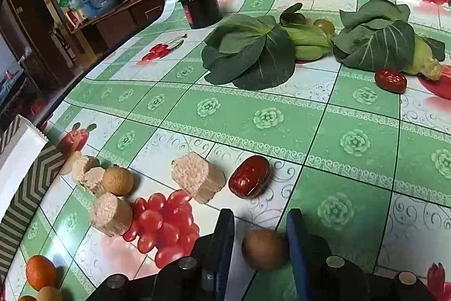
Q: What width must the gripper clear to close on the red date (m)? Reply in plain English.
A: It measures about 0.020 metres.
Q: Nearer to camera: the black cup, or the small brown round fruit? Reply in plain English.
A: Looks like the small brown round fruit.
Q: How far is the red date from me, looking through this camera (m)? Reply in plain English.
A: It's about 0.135 metres away.
